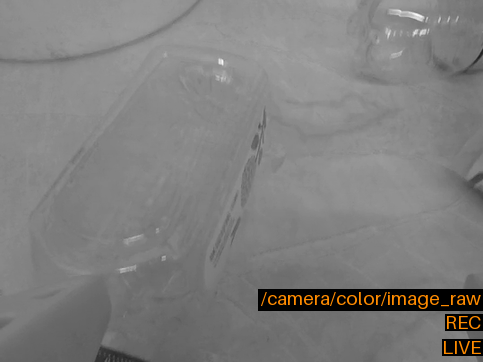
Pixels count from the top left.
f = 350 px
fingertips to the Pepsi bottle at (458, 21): right: 0.098 m, then up: 0.057 m, then forward: 0.140 m
